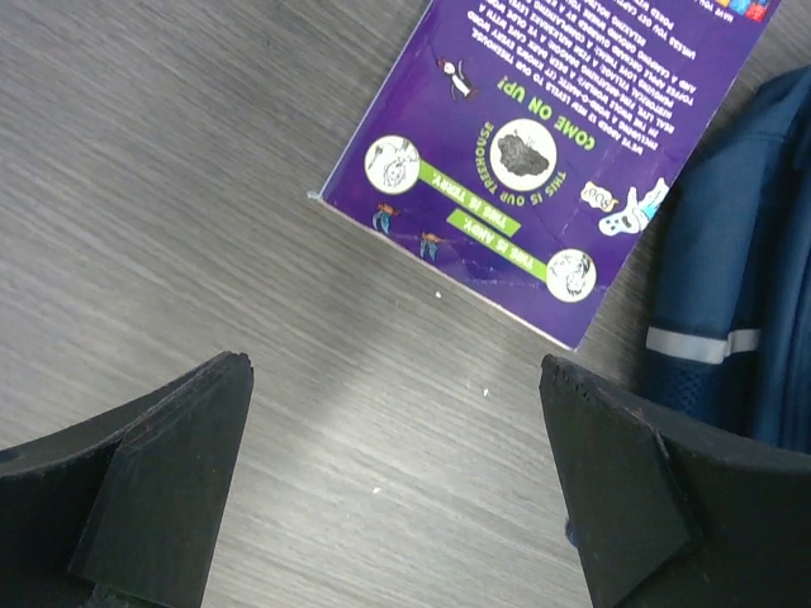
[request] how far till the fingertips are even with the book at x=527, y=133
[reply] approx. 10.9 cm
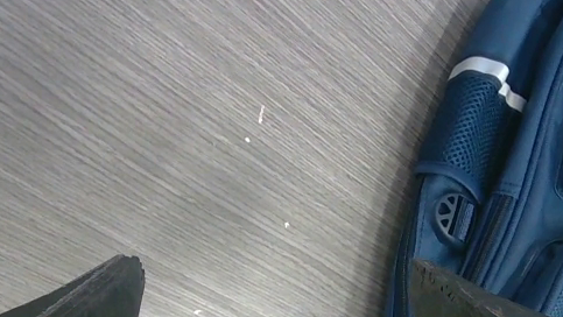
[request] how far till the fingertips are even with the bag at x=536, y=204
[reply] approx. 9.4 cm
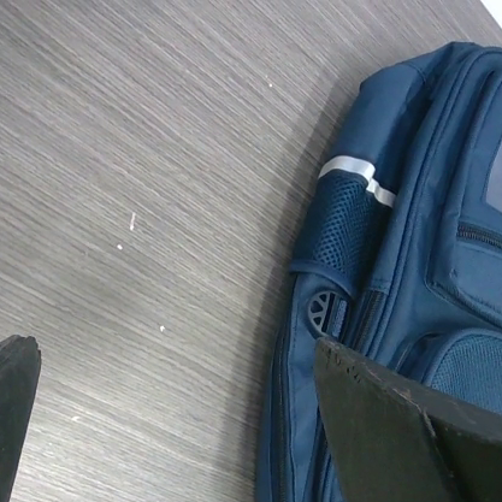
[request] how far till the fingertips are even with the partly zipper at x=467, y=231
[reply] approx. 12.3 cm
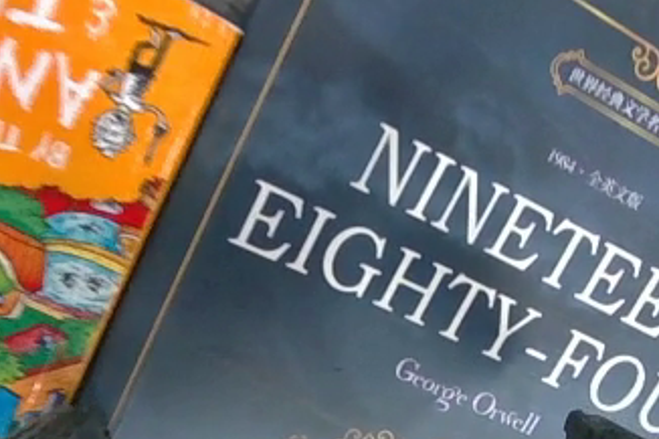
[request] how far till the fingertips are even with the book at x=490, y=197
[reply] approx. 3.6 cm
